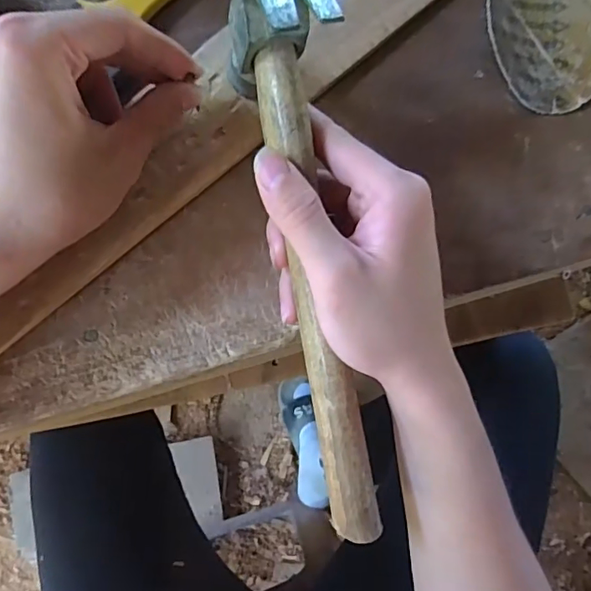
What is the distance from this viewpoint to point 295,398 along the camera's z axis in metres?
0.986

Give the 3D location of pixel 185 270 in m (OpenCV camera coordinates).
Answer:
(-0.063, -0.013, 0.295)

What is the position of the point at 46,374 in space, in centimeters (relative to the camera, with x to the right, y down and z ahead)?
(-13.6, 4.3, 27.2)

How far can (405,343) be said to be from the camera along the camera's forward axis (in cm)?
24.2

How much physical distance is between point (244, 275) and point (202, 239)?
1.22 inches

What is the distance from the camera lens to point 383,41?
0.334 m

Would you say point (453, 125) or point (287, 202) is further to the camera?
point (453, 125)

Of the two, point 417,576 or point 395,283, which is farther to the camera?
point 417,576

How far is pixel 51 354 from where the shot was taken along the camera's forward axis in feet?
0.901

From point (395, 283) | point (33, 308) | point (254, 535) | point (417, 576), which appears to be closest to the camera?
point (395, 283)

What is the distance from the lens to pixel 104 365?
0.913ft

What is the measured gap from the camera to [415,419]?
0.849 ft

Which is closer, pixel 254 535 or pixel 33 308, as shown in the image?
pixel 33 308

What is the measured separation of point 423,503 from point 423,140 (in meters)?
0.218

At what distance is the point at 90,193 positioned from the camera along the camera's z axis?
247mm

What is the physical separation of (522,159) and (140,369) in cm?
26.6

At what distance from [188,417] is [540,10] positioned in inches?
33.11

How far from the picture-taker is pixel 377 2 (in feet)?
1.109

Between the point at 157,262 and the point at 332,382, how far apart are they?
0.120m

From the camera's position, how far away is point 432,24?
34.9cm

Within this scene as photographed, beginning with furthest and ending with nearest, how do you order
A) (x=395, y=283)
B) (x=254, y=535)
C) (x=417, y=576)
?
1. (x=254, y=535)
2. (x=417, y=576)
3. (x=395, y=283)

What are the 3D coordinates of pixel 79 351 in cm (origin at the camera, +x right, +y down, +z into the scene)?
(-11.9, 3.1, 27.7)

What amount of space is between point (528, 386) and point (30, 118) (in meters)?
0.472
